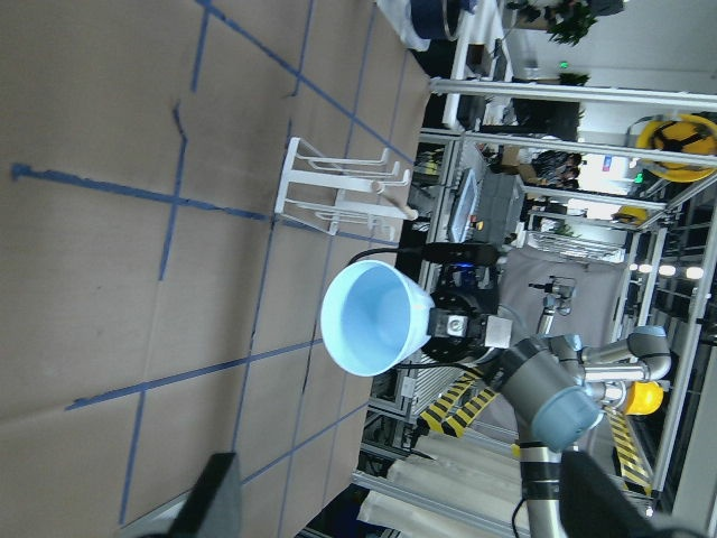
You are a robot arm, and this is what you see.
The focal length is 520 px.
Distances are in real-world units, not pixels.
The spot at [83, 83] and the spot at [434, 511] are 1522 millimeters apart.
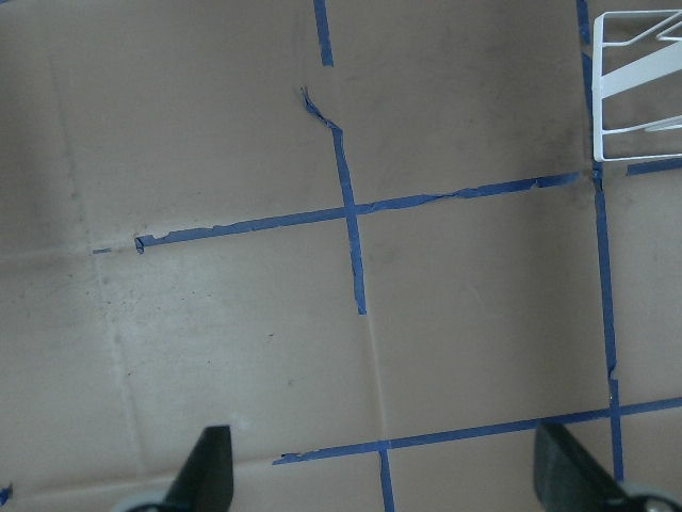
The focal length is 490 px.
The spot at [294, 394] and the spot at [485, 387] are 191 millimeters apart.
